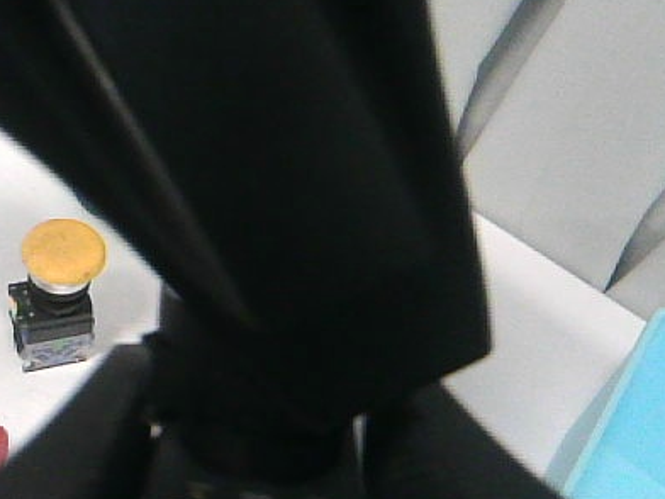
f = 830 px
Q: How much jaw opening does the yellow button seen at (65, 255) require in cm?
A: 3.7 centimeters or so.
